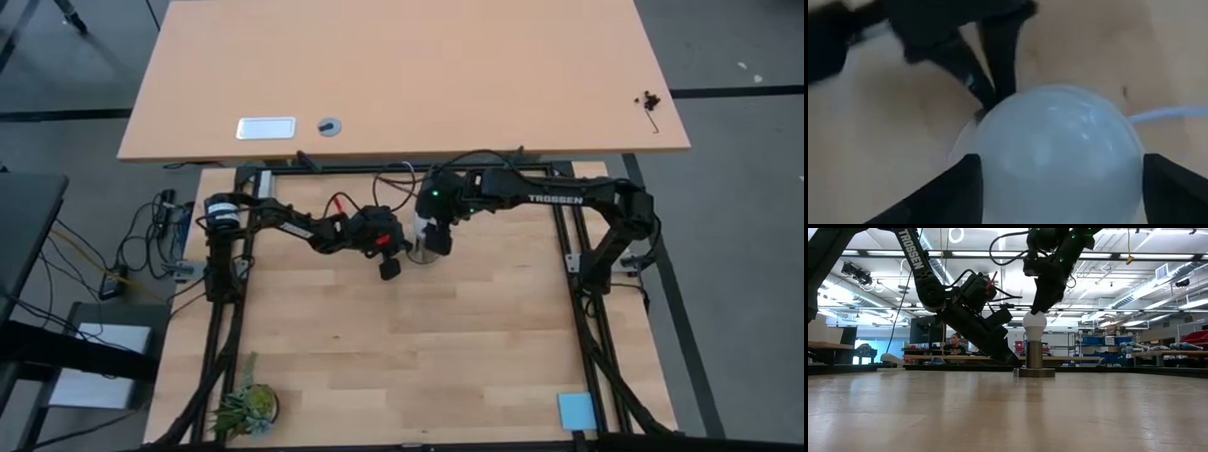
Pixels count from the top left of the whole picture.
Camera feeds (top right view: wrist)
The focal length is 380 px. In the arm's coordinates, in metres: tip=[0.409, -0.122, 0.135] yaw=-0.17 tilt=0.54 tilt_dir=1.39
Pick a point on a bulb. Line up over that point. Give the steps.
Bulb: pixel (1057, 183)
Spot straight below the gripper: (1061, 167)
Gap right in the image ≈ -0.001 m
Gap up in the image ≈ -0.004 m
Image right, in the arm's axes = (cos(yaw), sin(yaw)) = (cos(-0.17), sin(-0.17)) = (0.986, -0.169)
Image up, in the arm's axes = (-sin(yaw), cos(yaw)) = (0.169, 0.986)
Move = gap right · image right + gap up · image up = -0.001 · (0.986, -0.169) + (-0.004) · (0.169, 0.986) = (-0.002, -0.004) m
Goal = tip + move = (0.409, -0.122) + (-0.002, -0.004) = (0.407, -0.126) m
Distance to move = √((-0.002)² + (-0.004)²) = 0.004 m
Already lined up (within 0.02 m)? 0.004 < 0.02, so yes
